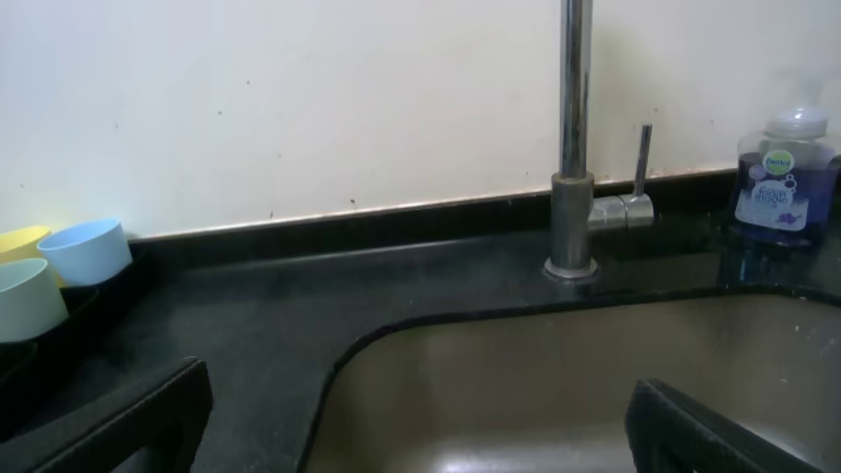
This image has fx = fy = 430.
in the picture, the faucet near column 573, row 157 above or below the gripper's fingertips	above
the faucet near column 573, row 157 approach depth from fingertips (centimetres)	29.9
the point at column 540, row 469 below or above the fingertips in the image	below
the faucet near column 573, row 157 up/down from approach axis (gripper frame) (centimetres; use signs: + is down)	3.7
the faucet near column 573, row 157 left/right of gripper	right
